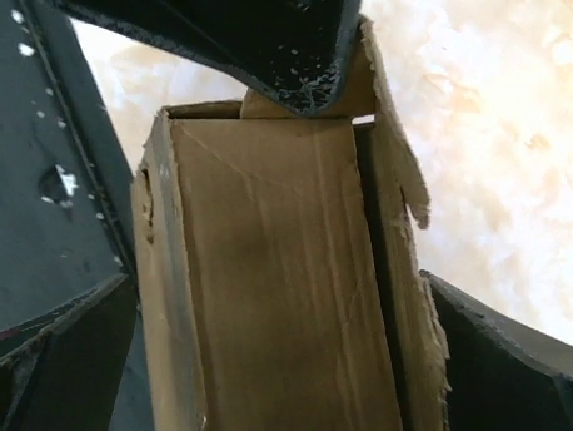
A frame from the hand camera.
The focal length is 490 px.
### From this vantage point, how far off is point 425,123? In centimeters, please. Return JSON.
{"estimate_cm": 26.1}

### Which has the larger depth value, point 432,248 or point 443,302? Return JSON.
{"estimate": "point 432,248"}

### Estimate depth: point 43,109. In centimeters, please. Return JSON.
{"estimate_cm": 23.0}

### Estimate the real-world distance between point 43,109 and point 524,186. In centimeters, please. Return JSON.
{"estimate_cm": 25.1}

